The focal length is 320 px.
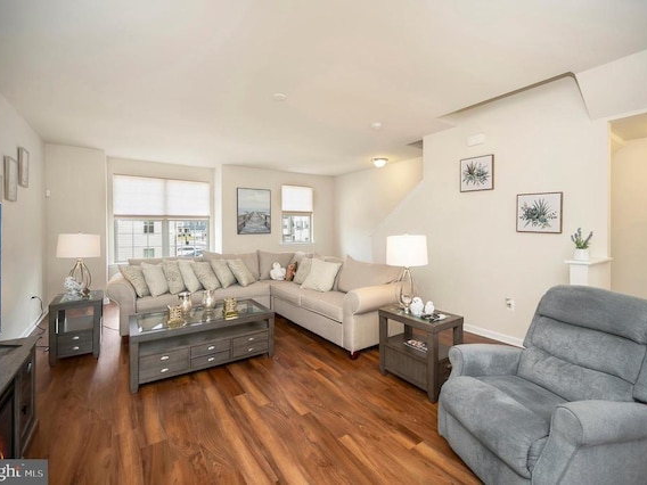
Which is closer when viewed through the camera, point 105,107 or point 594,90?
point 594,90

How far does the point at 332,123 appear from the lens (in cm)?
393

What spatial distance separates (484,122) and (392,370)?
302 centimetres

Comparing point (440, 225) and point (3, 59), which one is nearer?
point (3, 59)

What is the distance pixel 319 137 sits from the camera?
454cm

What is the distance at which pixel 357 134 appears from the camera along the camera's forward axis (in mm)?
4408

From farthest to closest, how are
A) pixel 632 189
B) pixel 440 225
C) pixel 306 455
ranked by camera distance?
pixel 440 225 > pixel 632 189 > pixel 306 455

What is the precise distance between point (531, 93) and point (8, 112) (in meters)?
5.37

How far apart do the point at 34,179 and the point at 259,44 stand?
398cm

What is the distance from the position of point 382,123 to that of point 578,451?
3545 millimetres

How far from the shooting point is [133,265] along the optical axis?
428 centimetres

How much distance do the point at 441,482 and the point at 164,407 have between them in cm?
190

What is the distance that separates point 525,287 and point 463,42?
8.38 feet

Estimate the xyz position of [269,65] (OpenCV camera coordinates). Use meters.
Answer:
(-0.43, -1.42, 2.55)

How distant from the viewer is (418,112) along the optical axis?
3495 mm

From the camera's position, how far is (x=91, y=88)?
2960 mm

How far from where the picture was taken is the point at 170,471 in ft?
5.59

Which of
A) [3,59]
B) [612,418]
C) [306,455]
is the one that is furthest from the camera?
[3,59]

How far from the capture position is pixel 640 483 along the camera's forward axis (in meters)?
1.33

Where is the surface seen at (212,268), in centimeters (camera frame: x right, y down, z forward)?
(-157, 37, 456)

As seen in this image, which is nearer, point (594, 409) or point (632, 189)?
point (594, 409)

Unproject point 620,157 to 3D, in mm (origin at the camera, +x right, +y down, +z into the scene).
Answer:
(3183, -908, 3273)

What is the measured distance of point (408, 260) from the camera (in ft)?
8.75
